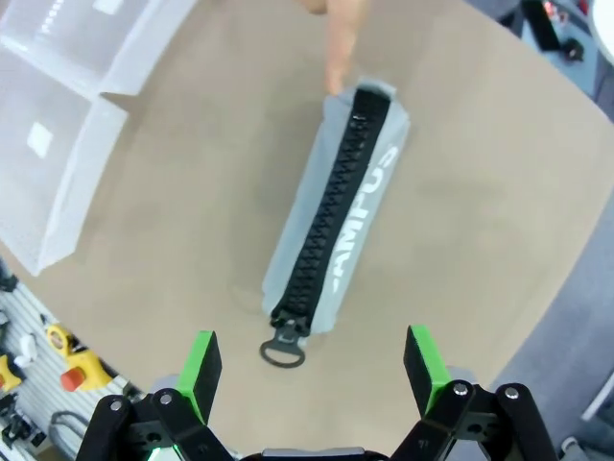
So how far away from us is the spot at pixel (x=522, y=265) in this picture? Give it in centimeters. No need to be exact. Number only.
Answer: 32
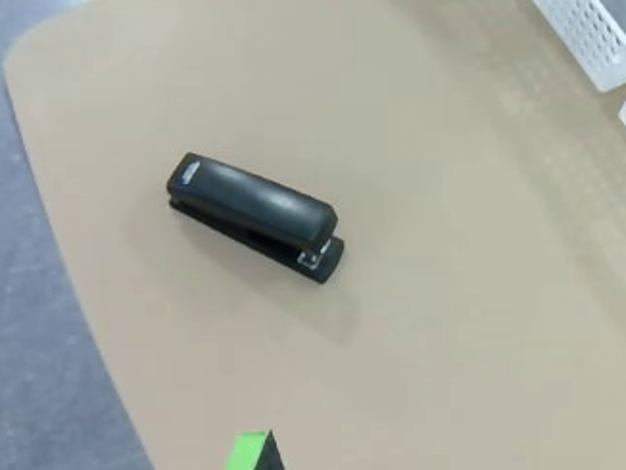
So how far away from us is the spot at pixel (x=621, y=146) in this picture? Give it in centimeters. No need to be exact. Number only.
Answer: 50
